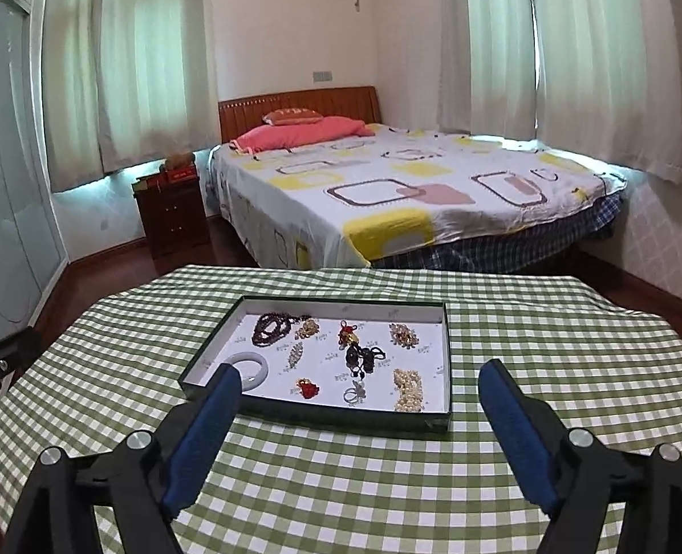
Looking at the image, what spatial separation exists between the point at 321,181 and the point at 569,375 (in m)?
0.904

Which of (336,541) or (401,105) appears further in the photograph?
(401,105)

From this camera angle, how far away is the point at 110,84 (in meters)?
1.723

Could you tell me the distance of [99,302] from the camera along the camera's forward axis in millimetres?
656

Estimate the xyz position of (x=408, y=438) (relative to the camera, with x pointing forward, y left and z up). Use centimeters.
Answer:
(34.1, -7.1, -17.2)

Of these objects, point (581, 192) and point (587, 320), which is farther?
point (581, 192)

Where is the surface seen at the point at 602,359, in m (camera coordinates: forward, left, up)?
(0.386, -0.372, -0.119)

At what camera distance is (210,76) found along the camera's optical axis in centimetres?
205.8

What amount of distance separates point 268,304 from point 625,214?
166.6 cm

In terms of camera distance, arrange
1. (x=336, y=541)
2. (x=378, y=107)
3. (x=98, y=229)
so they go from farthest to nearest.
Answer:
(x=378, y=107) > (x=98, y=229) > (x=336, y=541)

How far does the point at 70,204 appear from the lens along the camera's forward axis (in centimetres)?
199.8

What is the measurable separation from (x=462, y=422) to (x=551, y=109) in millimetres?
1721

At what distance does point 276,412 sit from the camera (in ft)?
1.228

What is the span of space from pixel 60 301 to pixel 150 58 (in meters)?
1.768

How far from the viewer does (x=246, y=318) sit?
22.37 inches

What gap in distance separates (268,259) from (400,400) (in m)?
0.989

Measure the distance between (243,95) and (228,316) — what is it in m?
2.415

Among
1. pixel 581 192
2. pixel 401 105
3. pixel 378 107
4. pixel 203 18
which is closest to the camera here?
pixel 581 192

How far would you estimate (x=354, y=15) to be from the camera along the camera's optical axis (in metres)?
2.423

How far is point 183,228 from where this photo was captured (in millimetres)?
2190

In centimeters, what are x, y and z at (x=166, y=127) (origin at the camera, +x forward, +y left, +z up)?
(211.4, 125.8, 105.9)

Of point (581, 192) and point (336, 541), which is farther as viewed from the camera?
point (581, 192)

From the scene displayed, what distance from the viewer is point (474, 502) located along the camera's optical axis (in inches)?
10.19
